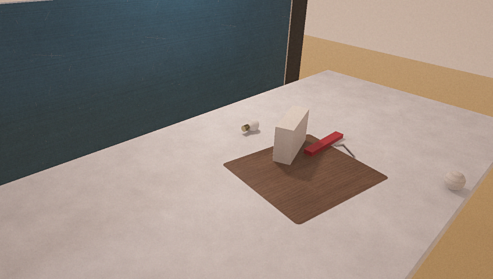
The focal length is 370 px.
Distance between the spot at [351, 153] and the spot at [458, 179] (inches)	8.9
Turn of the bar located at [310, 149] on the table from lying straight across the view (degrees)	46
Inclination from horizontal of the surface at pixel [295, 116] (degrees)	0
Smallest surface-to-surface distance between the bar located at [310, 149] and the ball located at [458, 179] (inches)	10.1
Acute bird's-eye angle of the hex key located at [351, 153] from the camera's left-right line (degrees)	77
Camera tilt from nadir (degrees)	62
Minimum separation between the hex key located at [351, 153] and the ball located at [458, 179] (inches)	7.4
